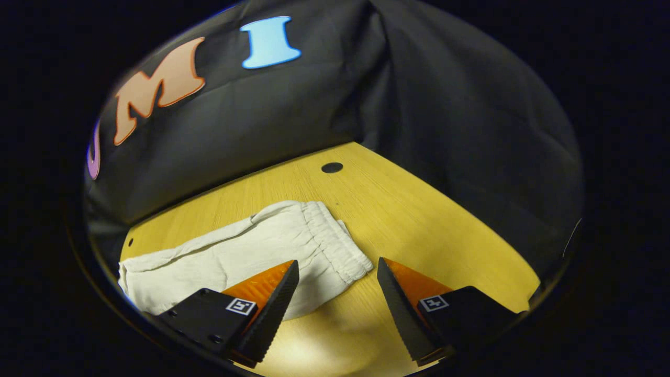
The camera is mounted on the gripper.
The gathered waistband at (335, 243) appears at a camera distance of 20.2 centimetres.
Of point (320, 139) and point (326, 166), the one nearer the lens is point (326, 166).
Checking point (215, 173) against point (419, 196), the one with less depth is point (419, 196).
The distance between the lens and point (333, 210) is 29.5 centimetres.
